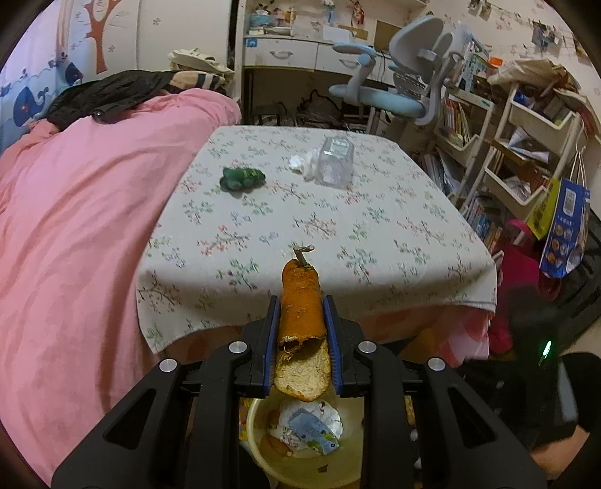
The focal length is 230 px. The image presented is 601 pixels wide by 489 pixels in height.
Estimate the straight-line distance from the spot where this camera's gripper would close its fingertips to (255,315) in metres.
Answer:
0.14

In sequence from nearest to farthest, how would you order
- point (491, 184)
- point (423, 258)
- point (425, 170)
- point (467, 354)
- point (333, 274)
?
point (333, 274) < point (423, 258) < point (467, 354) < point (491, 184) < point (425, 170)

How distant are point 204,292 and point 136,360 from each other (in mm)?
108

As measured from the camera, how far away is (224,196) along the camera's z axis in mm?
316

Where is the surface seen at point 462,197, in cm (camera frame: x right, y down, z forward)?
(75.3, -21.6, 85.7)

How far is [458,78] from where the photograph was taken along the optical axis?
66.5 centimetres

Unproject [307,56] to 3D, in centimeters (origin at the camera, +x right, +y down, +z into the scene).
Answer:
(5.0, -107.6, 100.3)

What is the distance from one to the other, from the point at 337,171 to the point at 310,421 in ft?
1.65

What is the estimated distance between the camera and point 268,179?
365mm

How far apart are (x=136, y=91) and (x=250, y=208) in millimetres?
758

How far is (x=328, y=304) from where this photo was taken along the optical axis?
110 millimetres

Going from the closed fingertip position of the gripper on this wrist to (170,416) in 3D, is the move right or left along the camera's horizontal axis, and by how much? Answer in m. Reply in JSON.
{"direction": "left", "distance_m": 0.037}

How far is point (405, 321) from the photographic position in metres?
0.36

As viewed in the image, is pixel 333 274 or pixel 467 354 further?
pixel 467 354

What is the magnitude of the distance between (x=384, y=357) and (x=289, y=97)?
1.93 metres

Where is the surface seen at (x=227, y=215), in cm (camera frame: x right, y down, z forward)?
(-9.2, -3.7, 28.5)

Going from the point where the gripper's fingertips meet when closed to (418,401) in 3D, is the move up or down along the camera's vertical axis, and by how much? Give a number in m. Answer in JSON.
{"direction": "down", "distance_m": 0.018}

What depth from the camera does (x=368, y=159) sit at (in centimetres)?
48.0

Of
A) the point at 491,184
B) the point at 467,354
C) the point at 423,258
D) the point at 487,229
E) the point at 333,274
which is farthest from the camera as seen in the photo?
the point at 487,229

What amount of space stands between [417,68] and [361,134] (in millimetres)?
445

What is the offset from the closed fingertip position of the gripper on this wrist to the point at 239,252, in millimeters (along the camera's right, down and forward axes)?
(-63, -26, 110)

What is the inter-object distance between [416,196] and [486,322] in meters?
0.27

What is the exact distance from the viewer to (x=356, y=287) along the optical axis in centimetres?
24.0

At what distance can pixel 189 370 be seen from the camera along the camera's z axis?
0.227 feet

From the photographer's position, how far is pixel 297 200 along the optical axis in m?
0.33

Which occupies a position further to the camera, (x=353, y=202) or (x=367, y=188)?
(x=367, y=188)

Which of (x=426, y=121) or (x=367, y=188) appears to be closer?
(x=367, y=188)
